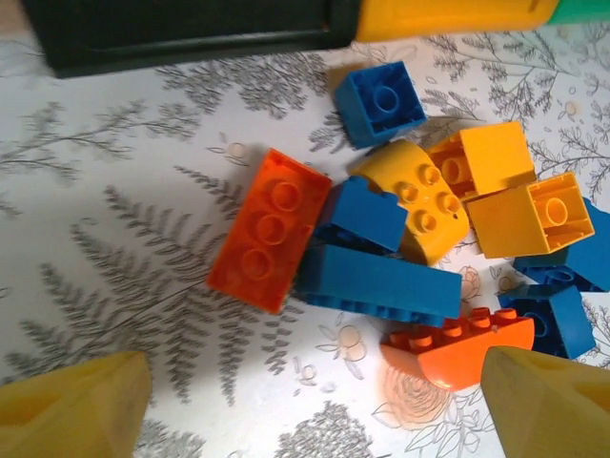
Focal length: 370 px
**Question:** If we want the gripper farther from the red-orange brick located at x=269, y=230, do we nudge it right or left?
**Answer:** right

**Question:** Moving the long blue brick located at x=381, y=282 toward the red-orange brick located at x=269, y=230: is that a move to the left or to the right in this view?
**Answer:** left

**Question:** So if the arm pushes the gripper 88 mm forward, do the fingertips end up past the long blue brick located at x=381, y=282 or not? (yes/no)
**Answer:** Yes.

